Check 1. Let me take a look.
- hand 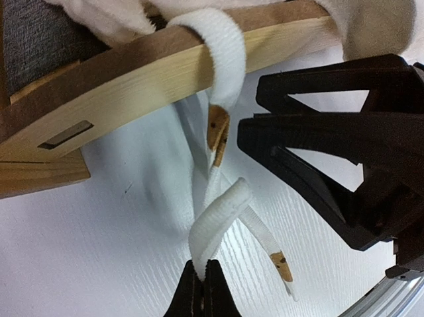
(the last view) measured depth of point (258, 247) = 16.4 cm.
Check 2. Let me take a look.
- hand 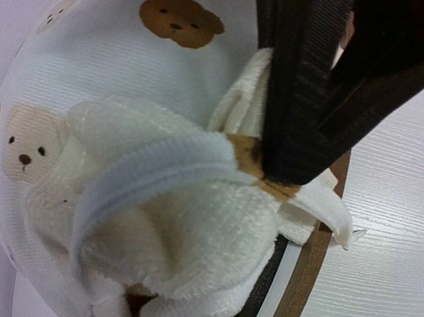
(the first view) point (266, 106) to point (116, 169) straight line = 10.6 cm.
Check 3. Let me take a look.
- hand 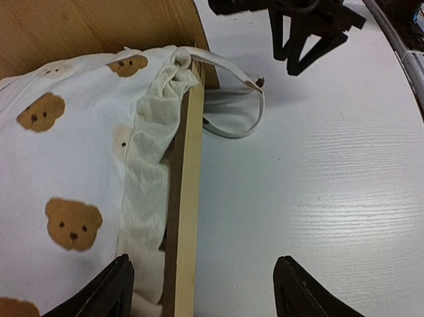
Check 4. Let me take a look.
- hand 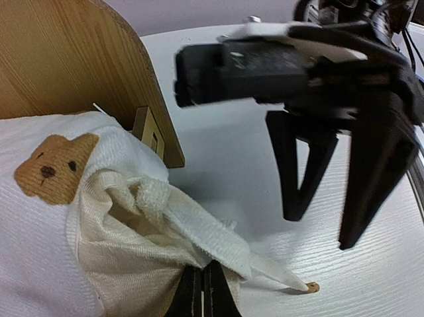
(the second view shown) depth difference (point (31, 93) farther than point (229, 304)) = 2.1 cm.
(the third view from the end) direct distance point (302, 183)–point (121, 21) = 9.4 cm.
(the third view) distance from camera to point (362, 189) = 22.3 cm.
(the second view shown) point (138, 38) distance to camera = 8.2 cm.
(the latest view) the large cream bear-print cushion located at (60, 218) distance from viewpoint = 7.1 cm.
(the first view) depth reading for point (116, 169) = 14.9 cm.
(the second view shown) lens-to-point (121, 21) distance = 8.2 cm.
